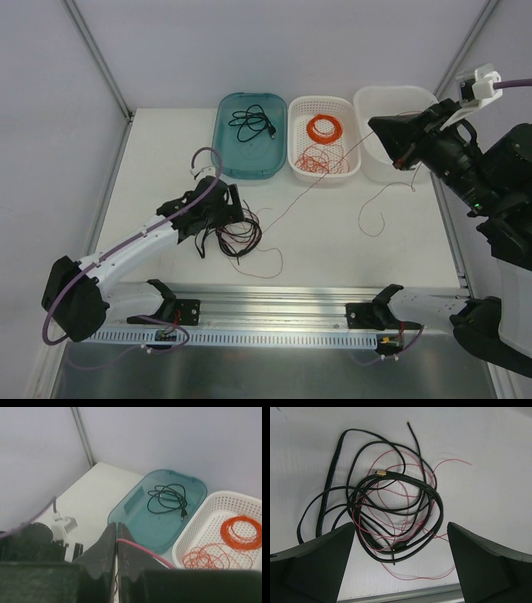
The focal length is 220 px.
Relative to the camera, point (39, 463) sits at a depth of 0.948 m.
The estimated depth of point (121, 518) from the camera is 0.838 m.
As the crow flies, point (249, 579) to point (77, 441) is 1.132 m.
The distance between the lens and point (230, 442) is 0.692 m.
